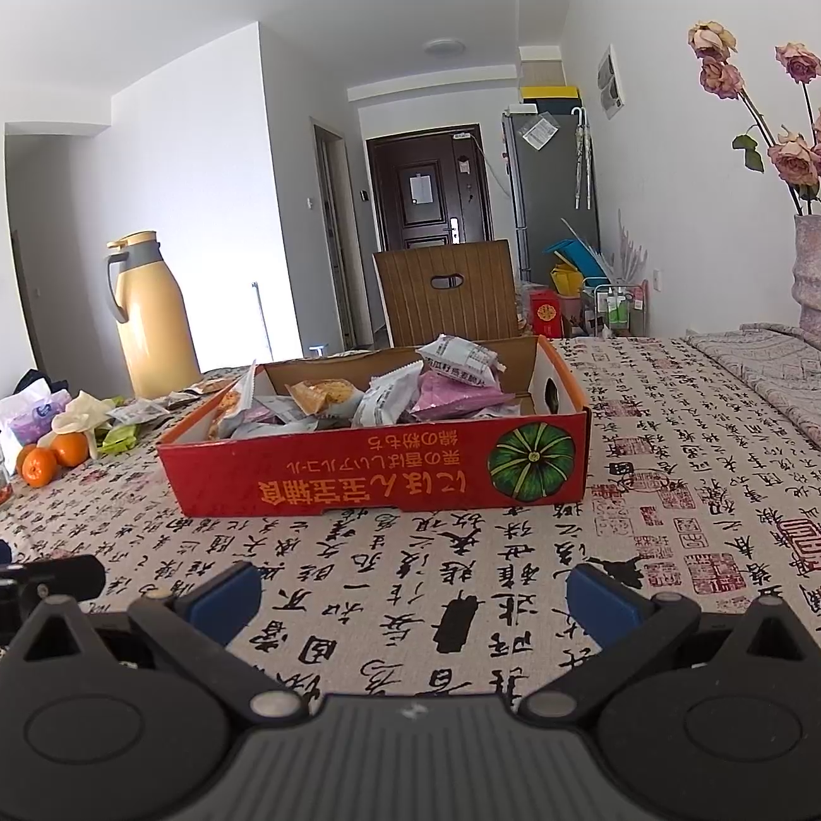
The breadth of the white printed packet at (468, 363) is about 1.2 inches.
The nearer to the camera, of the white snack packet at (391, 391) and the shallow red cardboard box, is the shallow red cardboard box.
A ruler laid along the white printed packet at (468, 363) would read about 2.1 inches.
